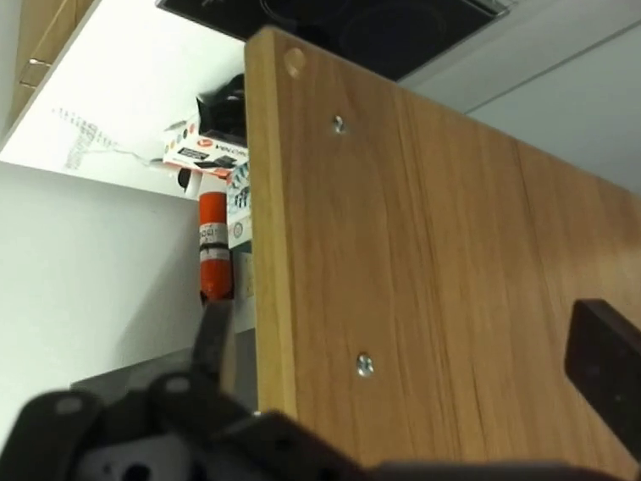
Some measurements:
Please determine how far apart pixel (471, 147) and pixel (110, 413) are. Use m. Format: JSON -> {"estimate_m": 0.251}
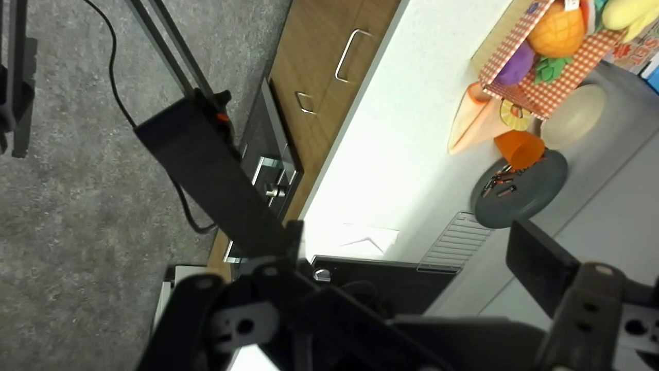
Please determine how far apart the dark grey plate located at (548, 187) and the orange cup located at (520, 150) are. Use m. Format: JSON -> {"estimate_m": 0.197}
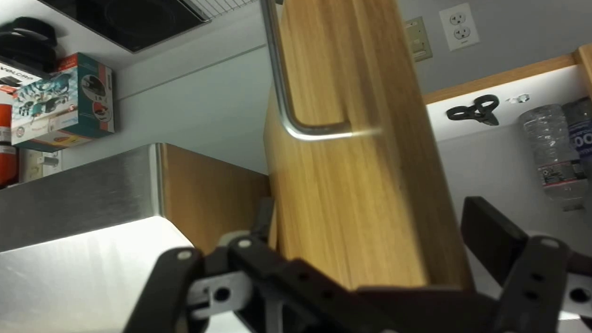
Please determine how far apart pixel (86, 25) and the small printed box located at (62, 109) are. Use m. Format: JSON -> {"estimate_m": 0.243}
